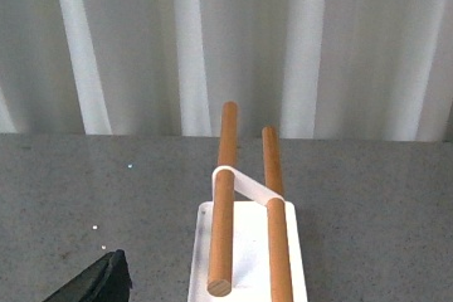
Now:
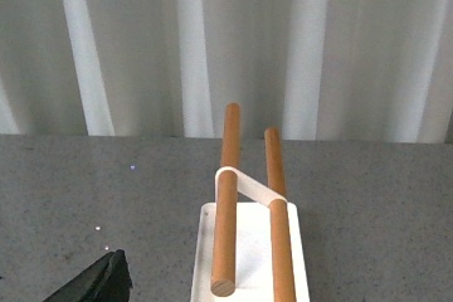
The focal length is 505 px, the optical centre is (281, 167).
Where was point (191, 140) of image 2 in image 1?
[189, 138]
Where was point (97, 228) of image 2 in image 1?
[94, 227]
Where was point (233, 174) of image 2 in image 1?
[230, 173]
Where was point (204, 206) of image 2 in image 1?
[201, 205]
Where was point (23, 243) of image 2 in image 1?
[19, 243]
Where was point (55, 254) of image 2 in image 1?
[52, 254]
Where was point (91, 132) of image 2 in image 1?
[88, 131]
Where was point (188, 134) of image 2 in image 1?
[185, 132]
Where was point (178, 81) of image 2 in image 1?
[175, 79]
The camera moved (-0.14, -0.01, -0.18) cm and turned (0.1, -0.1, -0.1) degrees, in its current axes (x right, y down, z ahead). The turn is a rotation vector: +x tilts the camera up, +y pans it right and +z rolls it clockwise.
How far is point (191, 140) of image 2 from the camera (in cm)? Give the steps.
In image 1: (189, 138)
Lens distortion: small
Without the rotation = (189, 138) rotated by (-0.1, 0.1, 0.1) degrees = (190, 139)
Disparity in x = 190 − 191 = -1 px, too small to triangulate
Estimated depth ≈ 73.1 cm
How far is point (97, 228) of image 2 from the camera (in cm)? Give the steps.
In image 1: (94, 227)
Lens distortion: small
Without the rotation = (94, 227) rotated by (-0.1, 0.1, 0.1) degrees = (95, 228)
Disparity in x = 95 − 97 = -2 px, too small to triangulate
Estimated depth ≈ 54.9 cm
